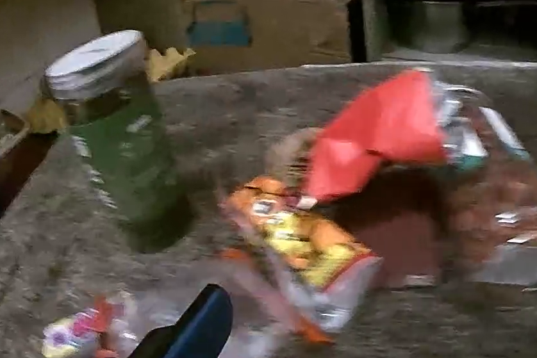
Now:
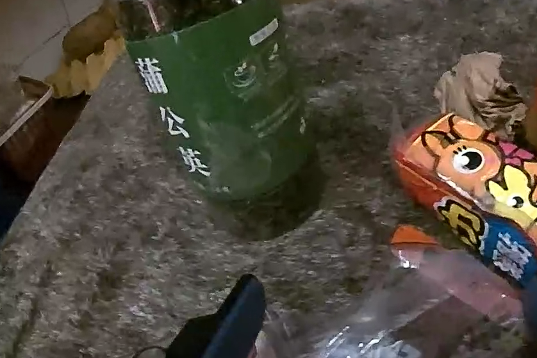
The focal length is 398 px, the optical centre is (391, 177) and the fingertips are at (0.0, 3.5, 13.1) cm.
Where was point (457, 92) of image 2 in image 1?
[280, 158]
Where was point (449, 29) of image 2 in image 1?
[317, 102]
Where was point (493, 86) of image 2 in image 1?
[296, 155]
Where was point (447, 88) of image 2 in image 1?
[272, 155]
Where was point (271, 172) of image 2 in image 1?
[147, 210]
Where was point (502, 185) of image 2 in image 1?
[281, 225]
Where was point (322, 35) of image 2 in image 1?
[223, 106]
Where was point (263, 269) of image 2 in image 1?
[145, 271]
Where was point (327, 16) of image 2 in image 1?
[230, 90]
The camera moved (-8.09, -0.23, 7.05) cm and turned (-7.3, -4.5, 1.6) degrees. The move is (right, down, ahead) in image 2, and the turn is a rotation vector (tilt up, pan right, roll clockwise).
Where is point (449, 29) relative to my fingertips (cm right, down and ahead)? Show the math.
In image 1: (317, 102)
Lens distortion: small
With the camera's turn undone = (317, 102) rotated by (7.3, 4.5, -1.6) degrees = (344, 51)
Parallax in x = 344 - 449 = -105 px
Pixels from centre = 344 - 391 = -47 px
Depth = (focal length × move right - pixels from centre × move ahead) / parallax = (398 × (-8.09) - (-47) × 7.05) / (-105) = (-3219.82 - (-331.35)) / (-105) = -2888.47 / (-105) = 27.5 cm
Right of the camera ≈ 4.3 cm
Down from the camera ≈ -10.9 cm
From the fingertips = (right, down, depth) - fingertips = (4.3, -10.9, 27.5) - (0.0, 3.5, 13.1) = (4.3, -14.4, 14.4) cm
If I closed now, would that point be between the fingertips? no
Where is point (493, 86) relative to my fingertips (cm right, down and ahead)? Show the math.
In image 1: (296, 155)
Lens distortion: small
With the camera's turn undone = (296, 155) rotated by (7.3, 4.5, -1.6) degrees = (326, 106)
Parallax in x = 326 - 493 = -167 px
Pixels from centre = 326 - 391 = -65 px
Depth = (focal length × move right - pixels from centre × move ahead) / parallax = (398 × (-8.09) - (-65) × 7.05) / (-167) = (-3219.82 - (-458.25)) / (-167) = -2761.57 / (-167) = 16.5 cm
Right of the camera ≈ 4.4 cm
Down from the camera ≈ -3.9 cm
From the fingertips = (right, down, depth) - fingertips = (4.4, -3.9, 16.5) - (0.0, 3.5, 13.1) = (4.4, -7.4, 3.4) cm
If I closed now, would that point be between the fingertips? no
